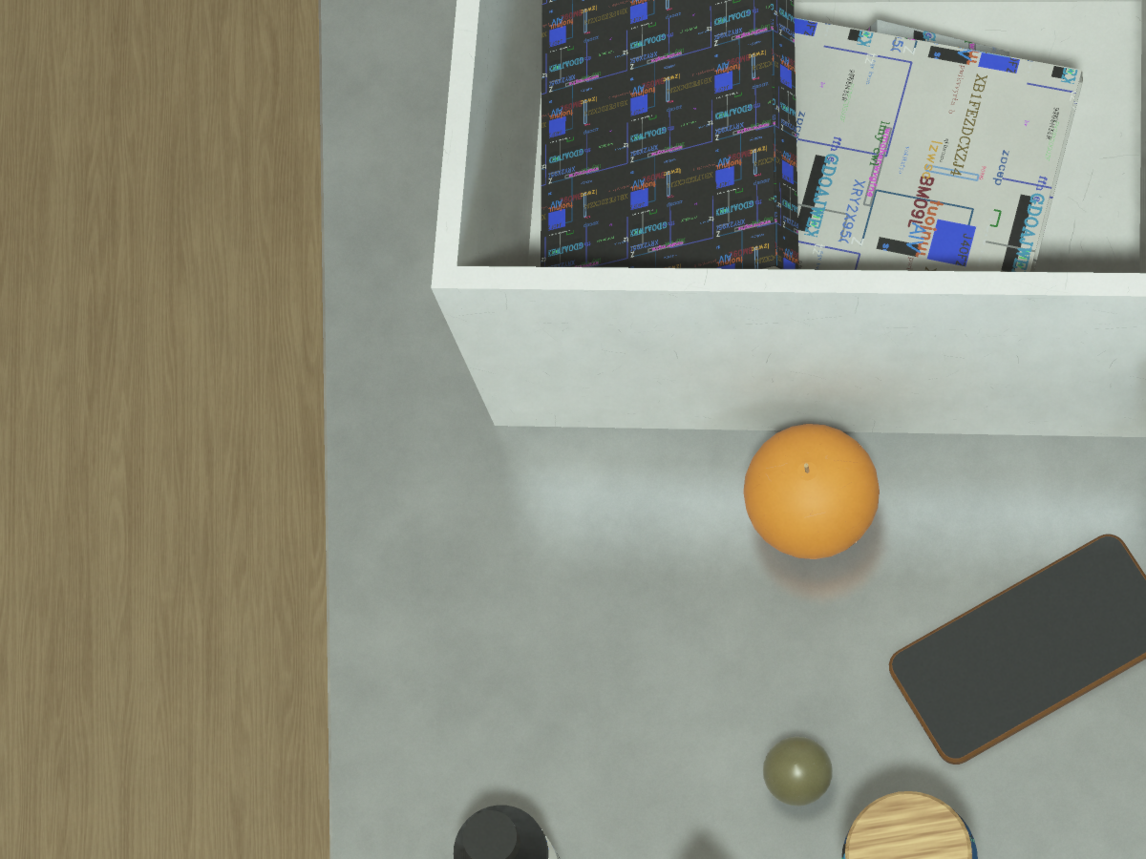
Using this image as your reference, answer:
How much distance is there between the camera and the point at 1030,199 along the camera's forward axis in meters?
1.807

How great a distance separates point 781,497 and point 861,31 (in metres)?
0.280

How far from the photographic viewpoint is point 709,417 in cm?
189.5

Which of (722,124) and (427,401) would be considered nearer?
(722,124)

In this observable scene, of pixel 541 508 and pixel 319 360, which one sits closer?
pixel 541 508

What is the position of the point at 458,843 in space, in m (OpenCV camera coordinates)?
(-0.063, 0.230, 1.762)

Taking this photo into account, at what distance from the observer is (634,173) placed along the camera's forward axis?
1.825 m

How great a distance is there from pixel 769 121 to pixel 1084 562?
321 mm

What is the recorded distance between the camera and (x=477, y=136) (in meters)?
1.789

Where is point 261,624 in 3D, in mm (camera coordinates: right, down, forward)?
(-269, 168, 2733)

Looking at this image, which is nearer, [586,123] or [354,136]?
[586,123]

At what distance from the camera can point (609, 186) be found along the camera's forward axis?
6.015 feet

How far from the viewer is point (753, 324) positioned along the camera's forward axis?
1.748 meters

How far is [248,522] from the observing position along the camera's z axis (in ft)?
9.077

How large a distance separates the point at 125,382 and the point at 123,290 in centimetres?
8.9

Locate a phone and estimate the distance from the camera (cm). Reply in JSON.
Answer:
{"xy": [1027, 650], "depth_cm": 183.4}

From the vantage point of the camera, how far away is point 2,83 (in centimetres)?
295.0

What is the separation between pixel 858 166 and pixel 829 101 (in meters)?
0.045
